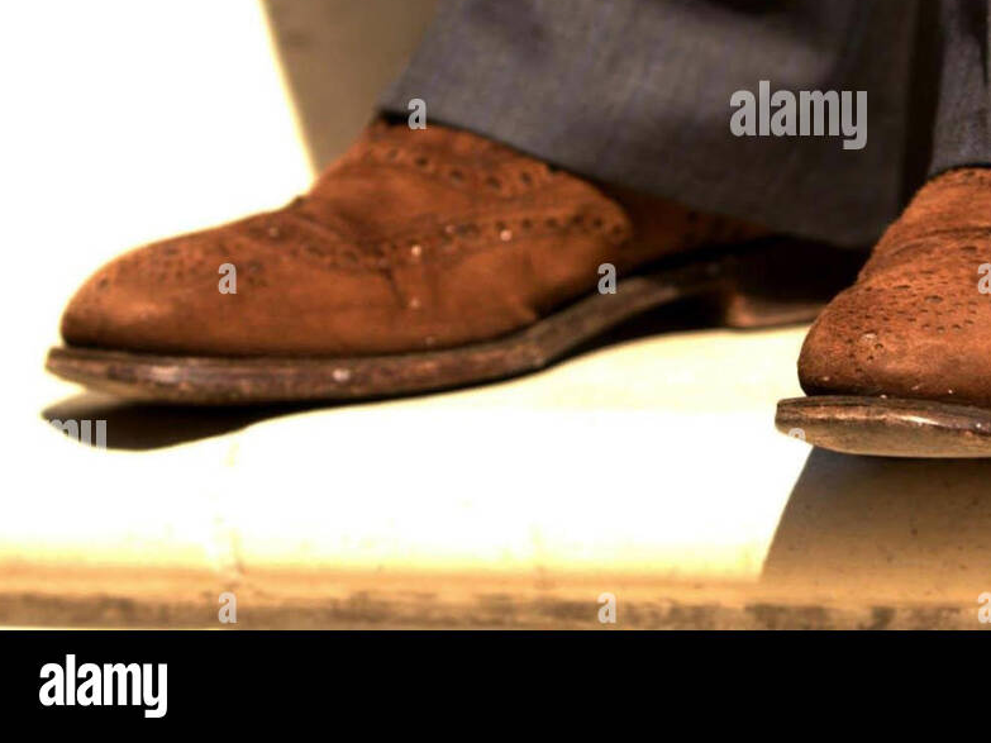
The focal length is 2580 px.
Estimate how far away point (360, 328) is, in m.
0.845
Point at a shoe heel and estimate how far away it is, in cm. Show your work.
Pixel: (784, 282)
Edges: (720, 301), (865, 258)
Size in the image = √((865 − 720)² + (301 − 258)²) = 151 px
Physical size ≈ 5.5 cm
Depth = focal length × physical size ÷ size in the image = 2580 × 5.5 ÷ 151 = 94.0 cm
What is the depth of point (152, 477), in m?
0.820
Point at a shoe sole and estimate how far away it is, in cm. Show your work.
Pixel: (525, 351)
Edges: (52, 370), (854, 271)
Size in the image = √((854 − 52)² + (370 − 271)²) = 808 px
Physical size ≈ 27.5 cm
Depth = focal length × physical size ÷ size in the image = 2580 × 27.5 ÷ 808 = 87.8 cm
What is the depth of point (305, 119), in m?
1.044
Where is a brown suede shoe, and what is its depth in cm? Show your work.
Pixel: (415, 281)
Edges: (67, 320), (849, 255)
Size in the image = √((849 − 67)² + (320 − 255)²) = 785 px
Physical size ≈ 26.3 cm
Depth = focal length × physical size ÷ size in the image = 2580 × 26.3 ÷ 785 = 86.4 cm
